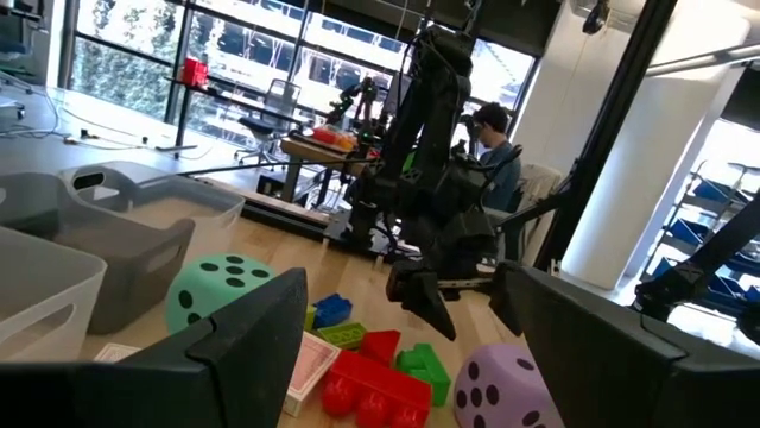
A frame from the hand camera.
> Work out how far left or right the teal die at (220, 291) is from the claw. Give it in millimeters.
left 152
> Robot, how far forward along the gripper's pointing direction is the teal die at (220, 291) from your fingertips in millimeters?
193
